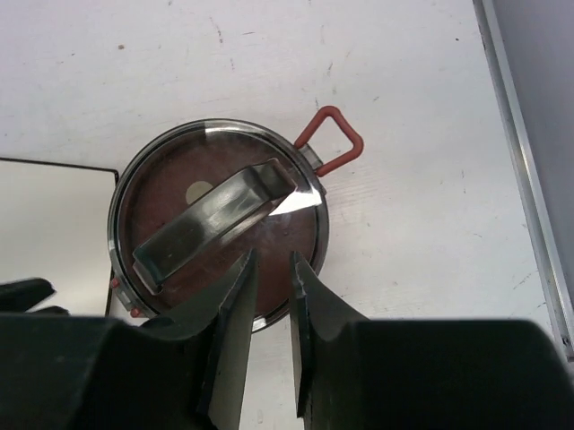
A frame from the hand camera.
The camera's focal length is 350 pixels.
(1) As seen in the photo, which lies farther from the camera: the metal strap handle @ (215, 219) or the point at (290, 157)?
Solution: The point at (290, 157)
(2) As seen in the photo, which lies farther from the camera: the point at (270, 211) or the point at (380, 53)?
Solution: The point at (380, 53)
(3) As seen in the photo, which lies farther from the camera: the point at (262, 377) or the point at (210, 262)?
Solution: The point at (262, 377)
